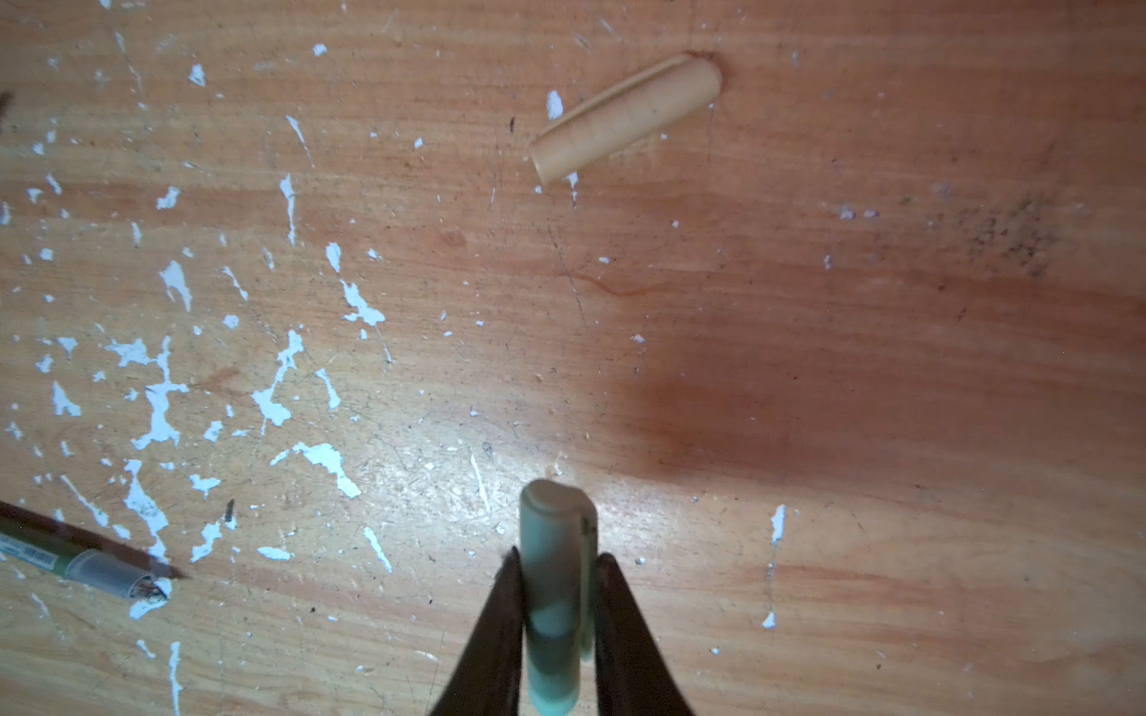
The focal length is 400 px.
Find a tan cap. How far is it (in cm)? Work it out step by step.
Position in the image: (625, 118)
Edge pixels: (533, 162), (718, 65)
Span in pixels = √((718 - 533)² + (162 - 65)²) = 209 px
True span ≈ 5.8 cm
Distance = focal length · true span / span in pixels = 400 · 5.8 / 209 = 11.1 cm
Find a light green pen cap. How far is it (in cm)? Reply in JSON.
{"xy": [553, 515], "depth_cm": 8.1}
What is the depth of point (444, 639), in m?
0.159
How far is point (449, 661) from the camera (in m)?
0.159
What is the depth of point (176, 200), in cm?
15.5
